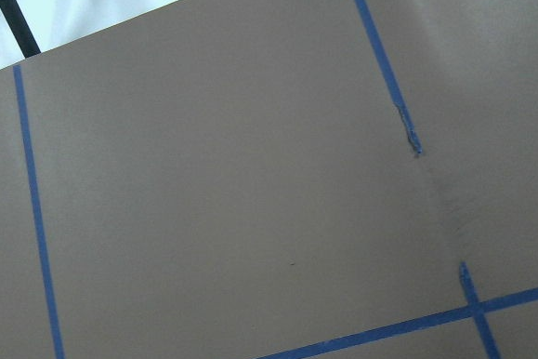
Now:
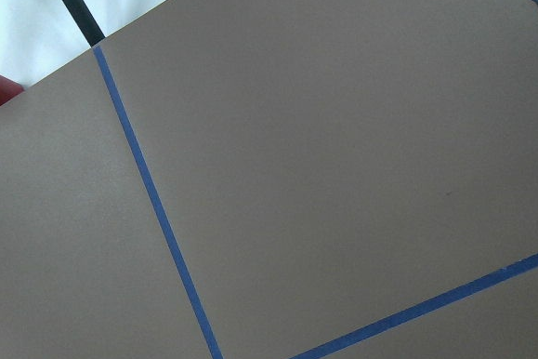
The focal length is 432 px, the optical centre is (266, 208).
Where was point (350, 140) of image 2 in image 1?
[220, 199]
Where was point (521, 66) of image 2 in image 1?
[375, 162]
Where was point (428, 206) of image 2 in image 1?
[273, 273]
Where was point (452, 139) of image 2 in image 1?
[305, 215]
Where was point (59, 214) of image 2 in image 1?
out of view
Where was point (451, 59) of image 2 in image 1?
[318, 143]
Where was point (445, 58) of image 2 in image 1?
[314, 141]
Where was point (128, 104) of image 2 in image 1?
[34, 124]
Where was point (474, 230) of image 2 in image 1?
[307, 302]
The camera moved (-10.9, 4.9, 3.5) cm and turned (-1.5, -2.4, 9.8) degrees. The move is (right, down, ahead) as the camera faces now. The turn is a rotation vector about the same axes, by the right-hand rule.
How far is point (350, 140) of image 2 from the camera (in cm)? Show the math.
Match in image 1: (220, 199)
Lens distortion: small
Without the rotation = (220, 199) rotated by (1.5, 2.4, -9.8) degrees = (236, 194)
Shift in x = 236 − 350 = -114 px
Pixels from centre = 236 − 266 = -30 px
Depth = (focal length × move right − pixels from centre × move ahead) ÷ shift = (432 × (-10.9) − (-30) × 3.5) ÷ (-114) = (-4708.8 − (-105)) ÷ (-114) = -4603.8 ÷ (-114) = 40.4 cm
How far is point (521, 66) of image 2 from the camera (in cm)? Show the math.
Match in image 1: (375, 162)
Lens distortion: small
Without the rotation = (375, 162) rotated by (1.5, 2.4, -9.8) degrees = (384, 130)
Shift in x = 384 − 521 = -137 px
Pixels from centre = 384 − 266 = 118 px
Depth = (focal length × move right − pixels from centre × move ahead) ÷ shift = (432 × (-10.9) − 118 × 3.5) ÷ (-137) = (-4708.8 − 413) ÷ (-137) = -5121.8 ÷ (-137) = 37.4 cm
